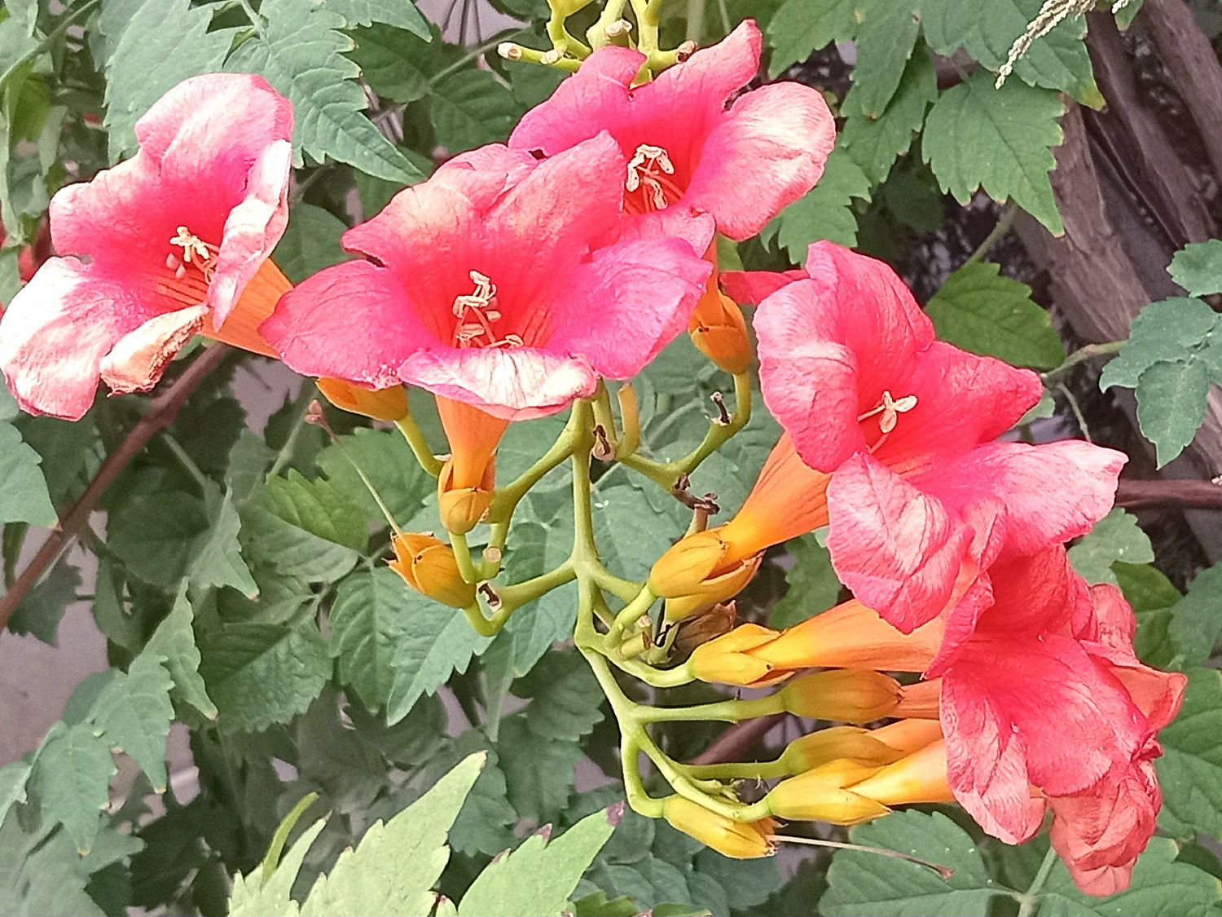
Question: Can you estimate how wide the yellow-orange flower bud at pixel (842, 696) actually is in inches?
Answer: 0.4 inches.

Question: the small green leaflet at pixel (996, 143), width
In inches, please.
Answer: 1.4 inches.

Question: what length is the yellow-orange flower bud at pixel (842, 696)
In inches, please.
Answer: 0.9 inches.

